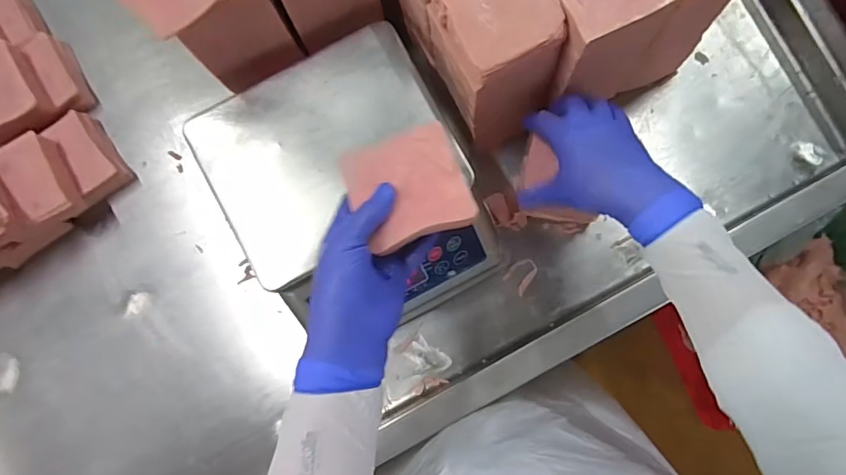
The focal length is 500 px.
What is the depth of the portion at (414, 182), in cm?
38.4
